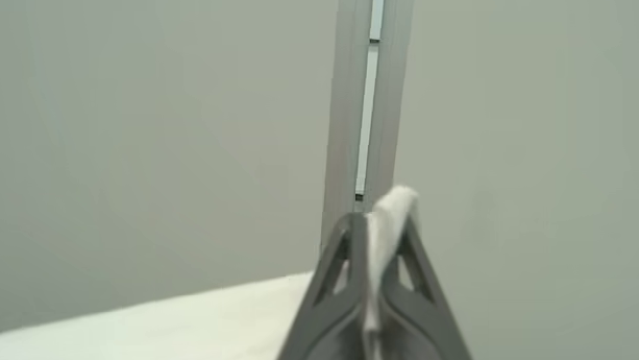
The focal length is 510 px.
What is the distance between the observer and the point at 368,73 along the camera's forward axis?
57.1 centimetres

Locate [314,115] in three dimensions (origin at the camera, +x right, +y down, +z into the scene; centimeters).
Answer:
(-0.5, -7.5, 59.9)

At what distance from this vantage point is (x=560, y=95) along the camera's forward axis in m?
0.530

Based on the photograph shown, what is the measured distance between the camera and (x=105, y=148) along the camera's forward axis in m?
0.670

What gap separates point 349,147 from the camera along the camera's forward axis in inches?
23.44

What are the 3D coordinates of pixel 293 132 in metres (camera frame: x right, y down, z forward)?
(-0.029, -0.057, 0.611)

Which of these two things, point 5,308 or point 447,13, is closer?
point 447,13

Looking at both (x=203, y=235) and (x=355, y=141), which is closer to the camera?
(x=355, y=141)

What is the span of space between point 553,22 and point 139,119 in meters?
0.488

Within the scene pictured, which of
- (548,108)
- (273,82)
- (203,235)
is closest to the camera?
(548,108)

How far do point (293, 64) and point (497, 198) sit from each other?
0.910 ft

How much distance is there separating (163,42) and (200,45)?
0.047m

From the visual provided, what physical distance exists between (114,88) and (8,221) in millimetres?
258

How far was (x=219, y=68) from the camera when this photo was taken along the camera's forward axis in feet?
1.999

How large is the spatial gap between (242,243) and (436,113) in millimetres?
292

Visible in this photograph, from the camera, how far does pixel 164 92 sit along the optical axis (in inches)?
24.91

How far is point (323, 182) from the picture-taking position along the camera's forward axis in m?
0.618

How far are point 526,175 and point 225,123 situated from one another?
35.4cm

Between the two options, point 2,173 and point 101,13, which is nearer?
point 101,13

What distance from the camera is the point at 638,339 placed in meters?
0.565

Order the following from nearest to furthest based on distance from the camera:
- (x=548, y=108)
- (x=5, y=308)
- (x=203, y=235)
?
(x=548, y=108)
(x=203, y=235)
(x=5, y=308)

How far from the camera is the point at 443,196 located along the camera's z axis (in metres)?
0.586

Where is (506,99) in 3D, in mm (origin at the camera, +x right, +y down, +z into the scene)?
(202, -87, 545)
